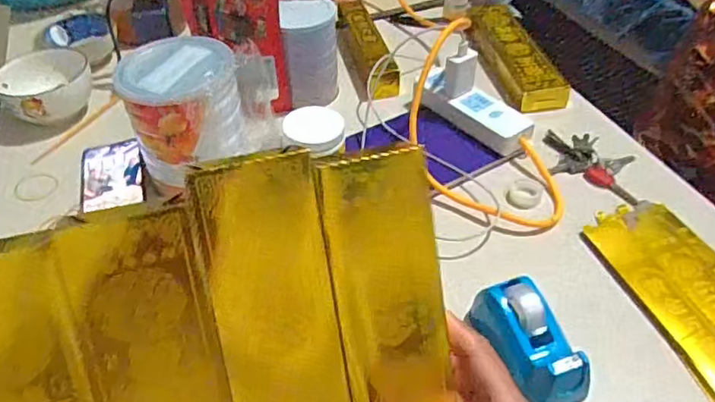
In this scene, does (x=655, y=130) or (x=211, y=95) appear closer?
(x=211, y=95)

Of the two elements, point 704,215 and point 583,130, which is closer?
point 704,215

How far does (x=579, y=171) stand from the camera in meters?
0.709

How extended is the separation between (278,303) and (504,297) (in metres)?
0.254

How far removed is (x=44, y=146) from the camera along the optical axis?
74.4 cm

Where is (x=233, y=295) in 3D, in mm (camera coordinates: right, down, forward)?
(-69, 53, 314)

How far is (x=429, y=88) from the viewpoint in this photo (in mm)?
779

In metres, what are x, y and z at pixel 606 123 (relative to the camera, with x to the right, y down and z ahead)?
(0.345, -0.108, 0.792)

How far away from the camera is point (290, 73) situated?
769 millimetres

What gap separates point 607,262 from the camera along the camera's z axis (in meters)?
0.595

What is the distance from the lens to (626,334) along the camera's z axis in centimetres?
54.2

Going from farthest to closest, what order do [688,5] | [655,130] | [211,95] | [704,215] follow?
[688,5] > [655,130] > [704,215] > [211,95]

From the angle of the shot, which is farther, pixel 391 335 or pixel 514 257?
pixel 514 257

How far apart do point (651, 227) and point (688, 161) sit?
1.525 feet

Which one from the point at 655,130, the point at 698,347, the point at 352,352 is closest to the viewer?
the point at 352,352

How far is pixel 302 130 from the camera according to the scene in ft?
2.137

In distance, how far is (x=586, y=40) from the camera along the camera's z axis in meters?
1.458

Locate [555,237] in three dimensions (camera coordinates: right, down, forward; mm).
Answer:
(216, 39, 625)

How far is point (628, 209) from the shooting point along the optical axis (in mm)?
650

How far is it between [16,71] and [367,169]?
723mm

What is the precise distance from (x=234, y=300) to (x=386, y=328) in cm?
9.2

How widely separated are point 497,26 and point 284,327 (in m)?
0.721

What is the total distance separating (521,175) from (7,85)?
72.1cm
